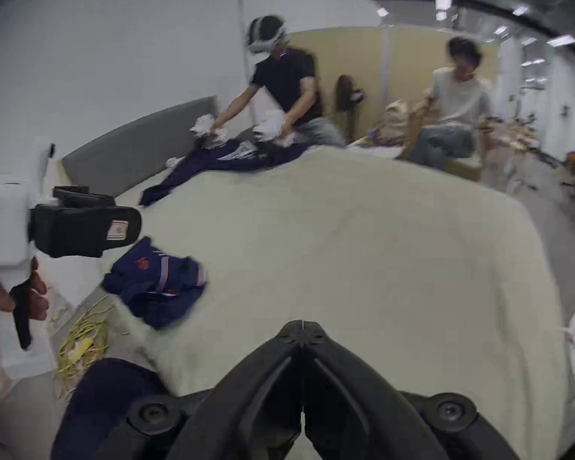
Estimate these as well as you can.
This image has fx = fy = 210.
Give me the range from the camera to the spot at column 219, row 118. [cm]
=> 122.2 centimeters
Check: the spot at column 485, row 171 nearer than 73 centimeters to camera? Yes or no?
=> no
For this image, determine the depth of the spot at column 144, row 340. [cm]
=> 35.5 centimeters
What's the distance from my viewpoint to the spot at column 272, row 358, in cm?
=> 7.6 centimeters
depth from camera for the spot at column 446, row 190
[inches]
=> 27.3 inches
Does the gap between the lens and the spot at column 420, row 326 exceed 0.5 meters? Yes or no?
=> no
